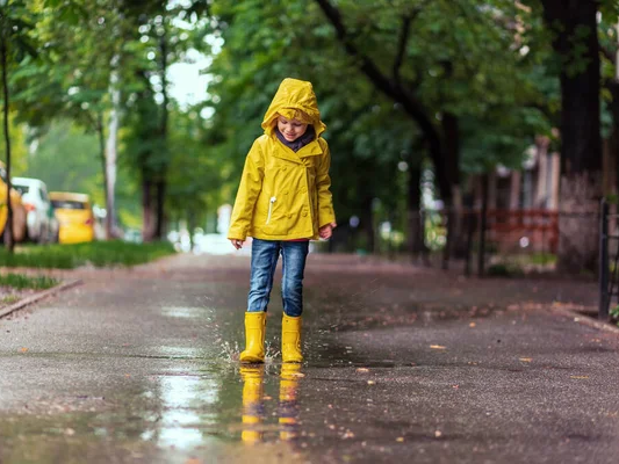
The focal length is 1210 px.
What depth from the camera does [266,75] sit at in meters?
29.8

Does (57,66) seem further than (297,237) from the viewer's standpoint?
Yes

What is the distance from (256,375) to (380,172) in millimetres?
31262

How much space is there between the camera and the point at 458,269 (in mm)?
23330

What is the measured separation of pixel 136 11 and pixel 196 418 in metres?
12.9

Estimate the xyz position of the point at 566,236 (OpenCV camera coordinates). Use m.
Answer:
(3.95, 0.06, 18.70)

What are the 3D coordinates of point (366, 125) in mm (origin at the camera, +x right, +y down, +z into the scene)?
(1414, -2641, 30127)

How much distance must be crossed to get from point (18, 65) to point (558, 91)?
16509 mm

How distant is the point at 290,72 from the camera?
27.1m

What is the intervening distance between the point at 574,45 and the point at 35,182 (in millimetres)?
14994

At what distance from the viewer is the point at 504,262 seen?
2171 centimetres

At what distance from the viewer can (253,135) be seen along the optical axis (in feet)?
111

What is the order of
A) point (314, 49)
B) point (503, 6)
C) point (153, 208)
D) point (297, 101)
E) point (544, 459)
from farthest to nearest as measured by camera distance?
1. point (153, 208)
2. point (314, 49)
3. point (503, 6)
4. point (297, 101)
5. point (544, 459)

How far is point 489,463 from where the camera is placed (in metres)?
4.55

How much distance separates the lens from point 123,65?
22463 mm

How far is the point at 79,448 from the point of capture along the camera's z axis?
178 inches

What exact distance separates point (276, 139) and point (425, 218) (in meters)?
18.4

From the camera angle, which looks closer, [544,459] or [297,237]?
[544,459]

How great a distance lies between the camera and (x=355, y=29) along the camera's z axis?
24043 millimetres

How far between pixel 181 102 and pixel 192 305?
25634 mm

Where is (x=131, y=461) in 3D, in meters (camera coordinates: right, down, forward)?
(-0.64, 0.82, 4.34)

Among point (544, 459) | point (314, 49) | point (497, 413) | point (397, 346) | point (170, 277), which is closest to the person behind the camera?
point (544, 459)

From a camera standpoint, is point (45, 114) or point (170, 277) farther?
point (45, 114)
